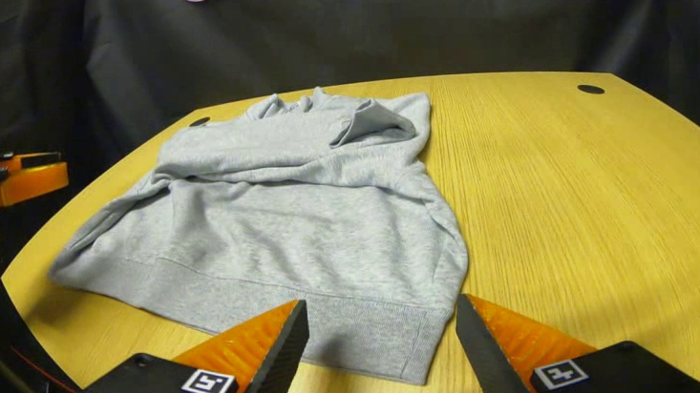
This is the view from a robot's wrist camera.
> How far is the grey sweatshirt near (282, 220) from point (385, 293) (m)?
0.131 metres
> In terms of distance from the camera, does point (336, 220) exceed point (201, 347)?
yes
> depth of the yellow wooden table near (625, 201)
(in m)
0.190 metres
> Is the grey sweatshirt near (282, 220) at less than 0.13 metres from the camera?
no
> How distant is the yellow wooden table near (625, 201) from point (336, 220) (m)?
0.269 metres
> What depth does the camera see point (528, 81) at (m)?
0.494 metres
> So how far away from us is point (245, 142) in this picture (m)?
0.394 metres
